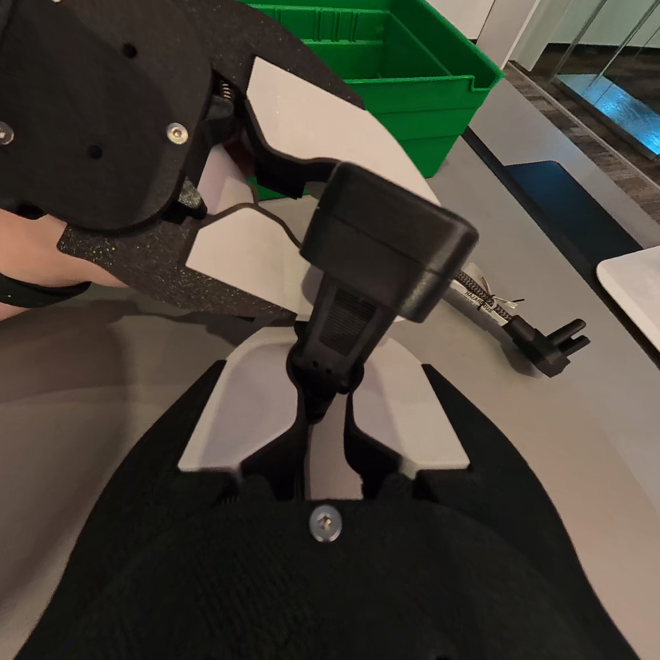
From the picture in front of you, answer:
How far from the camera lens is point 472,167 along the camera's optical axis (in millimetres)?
353

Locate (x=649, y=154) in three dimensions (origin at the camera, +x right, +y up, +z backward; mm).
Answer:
(2345, 1287, -2034)

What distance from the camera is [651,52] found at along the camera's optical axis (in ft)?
10.25

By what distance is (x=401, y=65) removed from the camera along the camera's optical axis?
0.34 metres

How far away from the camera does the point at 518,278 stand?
27.9 cm

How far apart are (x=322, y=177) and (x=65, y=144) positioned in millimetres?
77

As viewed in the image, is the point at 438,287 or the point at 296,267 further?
the point at 296,267

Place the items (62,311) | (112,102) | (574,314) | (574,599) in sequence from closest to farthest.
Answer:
(574,599), (112,102), (62,311), (574,314)

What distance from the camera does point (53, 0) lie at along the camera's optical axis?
7.3 centimetres

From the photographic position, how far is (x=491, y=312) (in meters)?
0.22

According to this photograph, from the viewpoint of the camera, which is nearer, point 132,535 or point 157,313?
point 132,535

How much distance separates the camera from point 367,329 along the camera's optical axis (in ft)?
0.26

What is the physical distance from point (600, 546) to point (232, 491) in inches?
10.04

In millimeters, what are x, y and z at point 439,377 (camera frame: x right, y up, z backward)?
(35, -15, -89)

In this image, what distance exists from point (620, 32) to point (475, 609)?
4.88m

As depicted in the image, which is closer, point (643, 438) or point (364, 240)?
point (364, 240)

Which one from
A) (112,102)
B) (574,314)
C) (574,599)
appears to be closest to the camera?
(574,599)

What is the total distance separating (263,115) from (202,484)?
0.11 meters

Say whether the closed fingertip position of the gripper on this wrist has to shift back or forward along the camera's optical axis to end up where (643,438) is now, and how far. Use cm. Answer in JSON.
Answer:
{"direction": "forward", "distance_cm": 7.5}

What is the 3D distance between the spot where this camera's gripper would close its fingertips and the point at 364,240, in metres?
0.08

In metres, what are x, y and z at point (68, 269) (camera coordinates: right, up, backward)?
(-0.116, 0.027, -0.123)

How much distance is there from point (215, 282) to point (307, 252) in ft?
0.13

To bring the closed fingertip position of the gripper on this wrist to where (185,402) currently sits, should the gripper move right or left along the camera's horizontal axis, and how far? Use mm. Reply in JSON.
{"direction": "left", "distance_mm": 41}

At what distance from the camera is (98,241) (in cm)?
8.3

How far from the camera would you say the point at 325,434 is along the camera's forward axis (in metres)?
0.19

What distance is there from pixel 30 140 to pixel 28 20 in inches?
1.17

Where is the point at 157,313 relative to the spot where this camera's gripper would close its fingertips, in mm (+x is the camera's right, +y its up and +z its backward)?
(-131, 6, -66)
